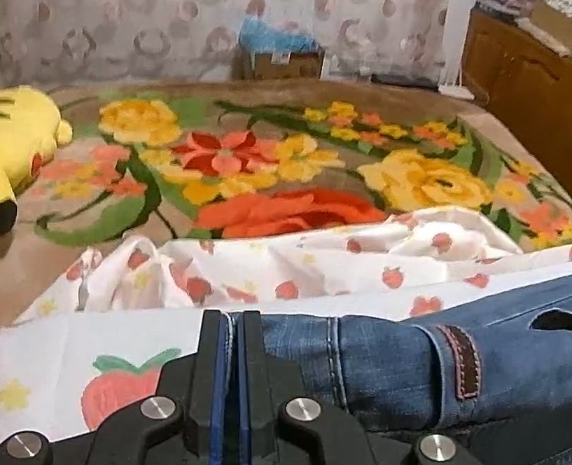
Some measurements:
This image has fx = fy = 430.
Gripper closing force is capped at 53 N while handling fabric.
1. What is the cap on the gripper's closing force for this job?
53 N
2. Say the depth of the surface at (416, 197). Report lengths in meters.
Roughly 0.9 m.
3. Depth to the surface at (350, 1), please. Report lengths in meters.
Roughly 1.7 m.
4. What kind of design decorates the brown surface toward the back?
It has large red, orange and yellow flowers with green leaves.
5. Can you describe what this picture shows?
A black gripper is over blue denim lying on a white strawberry-print cloth, with a brown floral surface and a pale wall behind.
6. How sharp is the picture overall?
Somewhat soft, with smeared detail
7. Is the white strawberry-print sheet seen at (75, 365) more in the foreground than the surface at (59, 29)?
Yes.
